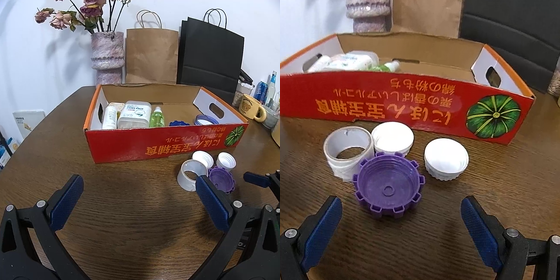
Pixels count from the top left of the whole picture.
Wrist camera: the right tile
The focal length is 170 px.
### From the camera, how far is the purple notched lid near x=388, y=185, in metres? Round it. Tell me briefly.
Roughly 0.13 m.

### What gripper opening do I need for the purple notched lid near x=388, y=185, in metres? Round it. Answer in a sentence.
I'd put it at 0.05 m.

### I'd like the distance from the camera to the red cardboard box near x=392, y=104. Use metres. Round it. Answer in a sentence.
The red cardboard box near x=392, y=104 sits about 0.17 m away.

